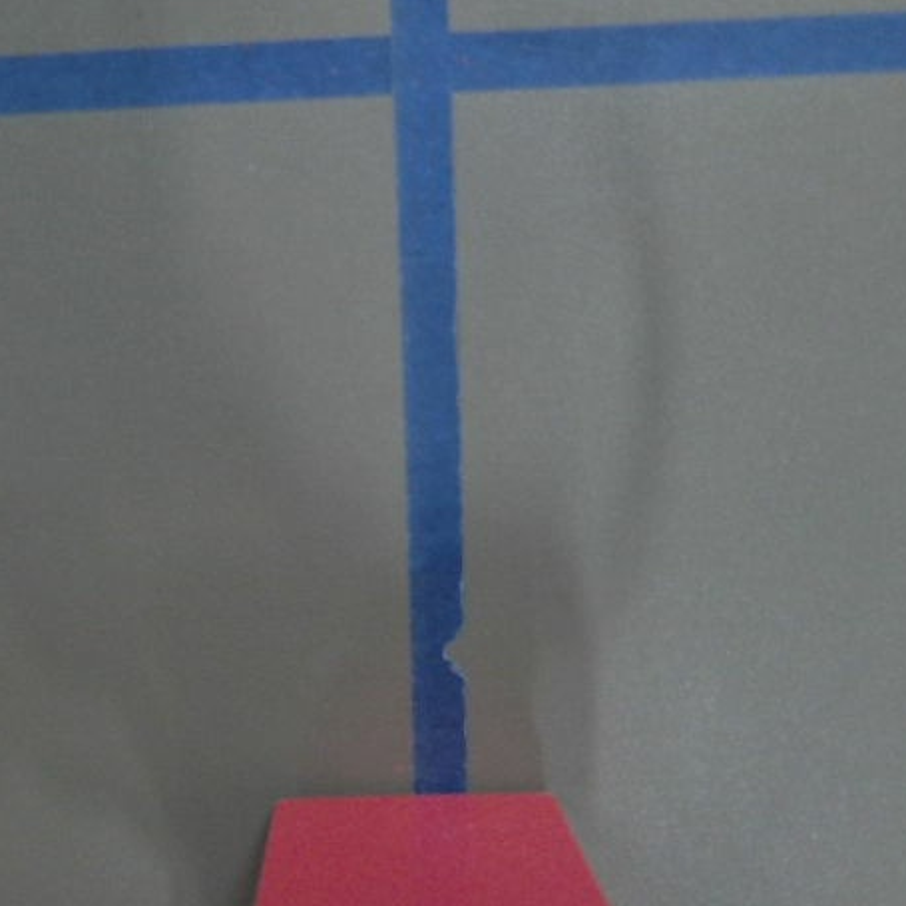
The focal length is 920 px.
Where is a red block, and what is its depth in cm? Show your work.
Position in the image: (385, 867)
Endpoints: (263, 866), (588, 866)
Apparent size = 588 - 263 = 325 px
Actual size: about 5.0 cm
Distance = focal length * actual size / apparent size = 920 * 5.0 / 325 = 14.2 cm
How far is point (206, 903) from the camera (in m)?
0.178
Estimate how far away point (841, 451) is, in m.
0.167
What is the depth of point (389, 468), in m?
0.169
